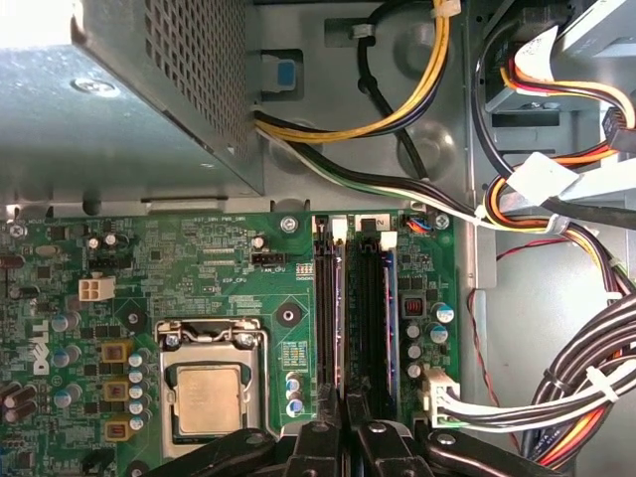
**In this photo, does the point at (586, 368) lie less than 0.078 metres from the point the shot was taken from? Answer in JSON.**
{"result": false}

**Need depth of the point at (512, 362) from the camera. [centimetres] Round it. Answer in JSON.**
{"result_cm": 20}

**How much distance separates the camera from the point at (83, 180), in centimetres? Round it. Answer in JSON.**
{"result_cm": 14}

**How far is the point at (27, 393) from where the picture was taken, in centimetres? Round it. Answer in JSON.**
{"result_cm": 19}

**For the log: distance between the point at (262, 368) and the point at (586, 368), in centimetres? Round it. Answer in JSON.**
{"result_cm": 13}

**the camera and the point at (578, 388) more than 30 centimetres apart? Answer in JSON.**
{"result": false}

